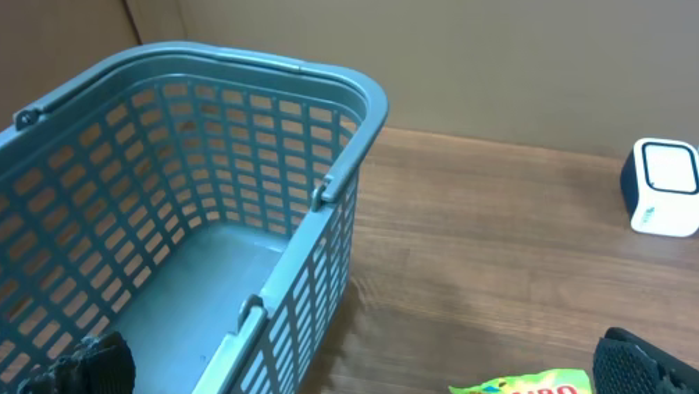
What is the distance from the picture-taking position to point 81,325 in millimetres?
503

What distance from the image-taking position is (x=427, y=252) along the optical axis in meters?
0.630

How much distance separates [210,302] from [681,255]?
63.4 cm

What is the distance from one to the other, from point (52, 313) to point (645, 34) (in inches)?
31.62

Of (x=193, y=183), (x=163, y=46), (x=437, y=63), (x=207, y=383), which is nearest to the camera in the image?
(x=207, y=383)

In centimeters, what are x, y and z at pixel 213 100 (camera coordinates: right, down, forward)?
(-15.2, -10.8, 51.2)

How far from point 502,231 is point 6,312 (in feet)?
1.905

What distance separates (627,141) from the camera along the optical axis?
0.733 metres

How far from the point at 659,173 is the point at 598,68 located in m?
0.179

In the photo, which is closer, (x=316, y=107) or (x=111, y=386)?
(x=111, y=386)

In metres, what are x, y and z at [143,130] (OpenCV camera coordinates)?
(-0.231, -0.075, 0.516)

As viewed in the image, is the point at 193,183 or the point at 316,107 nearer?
the point at 316,107

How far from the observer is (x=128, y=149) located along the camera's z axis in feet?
1.733

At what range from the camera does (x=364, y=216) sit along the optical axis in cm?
68.5

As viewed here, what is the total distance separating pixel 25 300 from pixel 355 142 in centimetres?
34.6

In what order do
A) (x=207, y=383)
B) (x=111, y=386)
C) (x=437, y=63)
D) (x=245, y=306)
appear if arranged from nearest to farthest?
(x=111, y=386)
(x=207, y=383)
(x=245, y=306)
(x=437, y=63)

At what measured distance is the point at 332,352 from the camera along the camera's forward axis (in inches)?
20.82

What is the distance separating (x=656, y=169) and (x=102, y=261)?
72.4 cm

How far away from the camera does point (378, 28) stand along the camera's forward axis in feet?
2.388

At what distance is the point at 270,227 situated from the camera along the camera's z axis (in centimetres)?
62.6

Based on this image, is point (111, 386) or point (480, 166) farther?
point (480, 166)

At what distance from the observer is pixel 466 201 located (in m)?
0.700

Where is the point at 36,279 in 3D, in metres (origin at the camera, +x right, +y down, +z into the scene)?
(-0.284, 0.075, 0.418)
